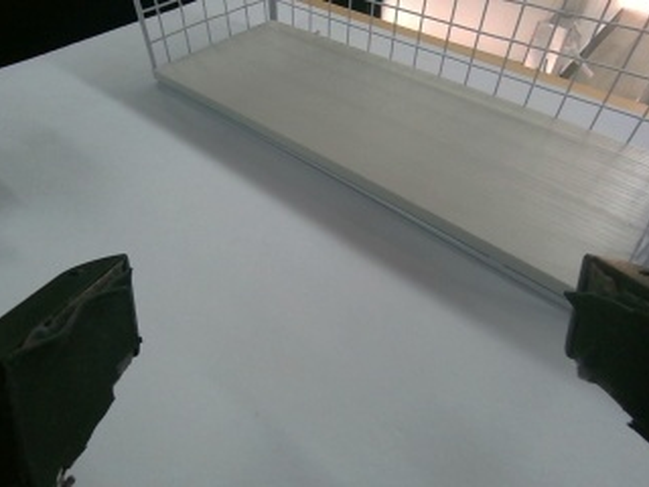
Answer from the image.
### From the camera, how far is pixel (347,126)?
approximately 32.6 cm

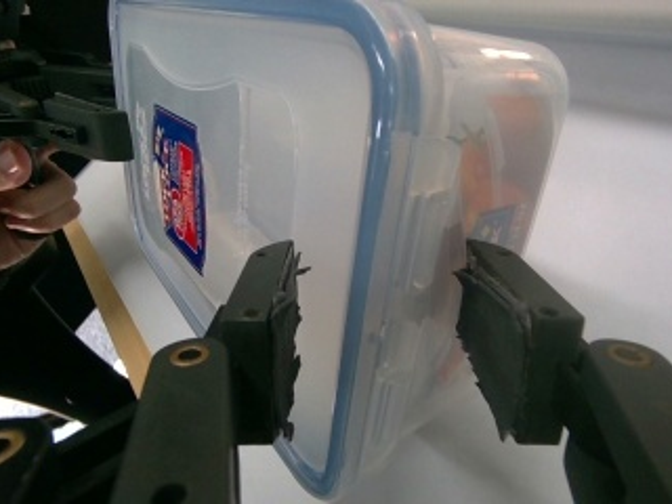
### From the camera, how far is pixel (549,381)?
approximately 7.2 cm

